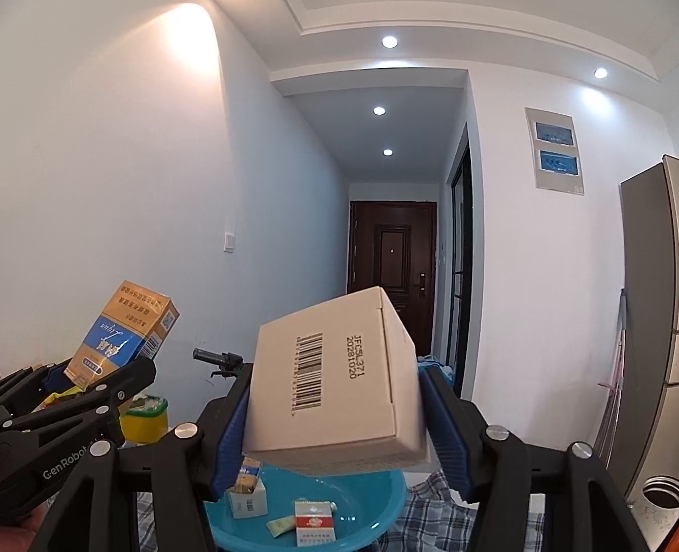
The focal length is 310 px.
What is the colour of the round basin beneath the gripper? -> Turquoise blue
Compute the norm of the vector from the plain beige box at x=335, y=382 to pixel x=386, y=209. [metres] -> 4.368 meters
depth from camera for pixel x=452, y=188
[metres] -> 3.147 meters
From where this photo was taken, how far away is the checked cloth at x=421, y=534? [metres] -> 0.333 meters
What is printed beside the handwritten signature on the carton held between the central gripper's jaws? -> The carton shows no handwritten signature; its visible markings are a barcode and a printed code reading JFC5L371 20281020.
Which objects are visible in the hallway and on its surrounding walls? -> A closed door, recessed ceiling lights, a light switch and a wall-mounted panel with two blue sections are visible.
